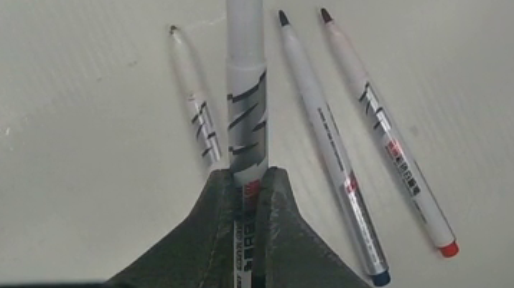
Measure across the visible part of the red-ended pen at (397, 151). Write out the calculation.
Real size ≈ 13.3 cm
Opposite edges: (320, 11), (453, 254)
Size in pixels = √((453 - 320)² + (254 - 11)²) = 277 px
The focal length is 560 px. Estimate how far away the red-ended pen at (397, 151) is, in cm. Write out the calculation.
Distance from the camera = focal length × real size / size in pixels = 560 × 13.3 / 277 = 26.9 cm
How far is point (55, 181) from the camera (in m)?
0.219
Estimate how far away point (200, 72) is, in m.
0.236
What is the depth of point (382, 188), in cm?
26.5
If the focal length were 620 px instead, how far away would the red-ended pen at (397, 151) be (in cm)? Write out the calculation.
Distance from the camera = focal length × real size / size in pixels = 620 × 13.3 / 277 = 29.8 cm
